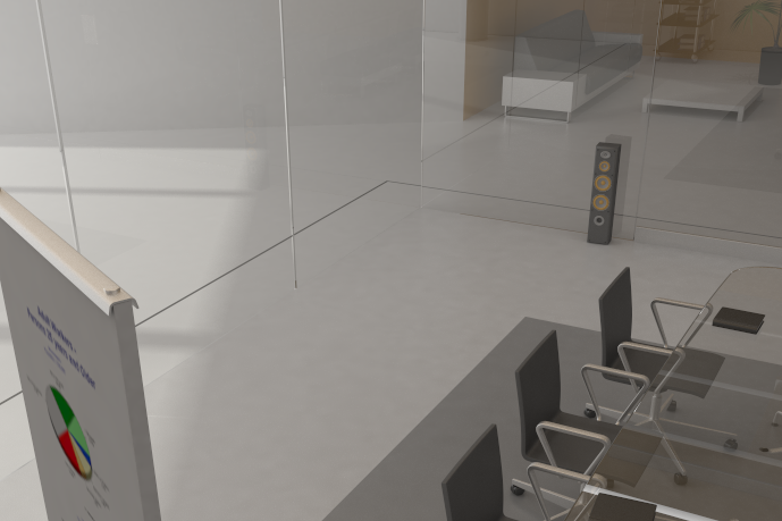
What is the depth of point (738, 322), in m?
4.340
